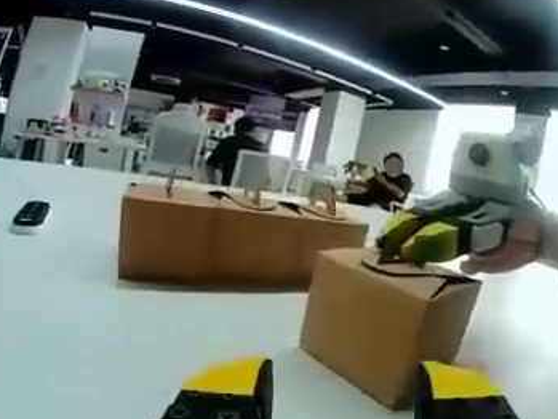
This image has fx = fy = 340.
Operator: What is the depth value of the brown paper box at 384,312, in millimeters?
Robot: 197
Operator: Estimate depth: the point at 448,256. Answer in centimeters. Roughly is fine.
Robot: 23
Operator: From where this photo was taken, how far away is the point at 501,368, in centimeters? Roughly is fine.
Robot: 24
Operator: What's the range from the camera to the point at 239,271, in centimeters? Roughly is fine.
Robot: 36
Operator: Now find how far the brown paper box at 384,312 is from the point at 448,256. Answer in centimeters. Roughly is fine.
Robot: 8
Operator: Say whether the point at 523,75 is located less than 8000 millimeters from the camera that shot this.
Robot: Yes.
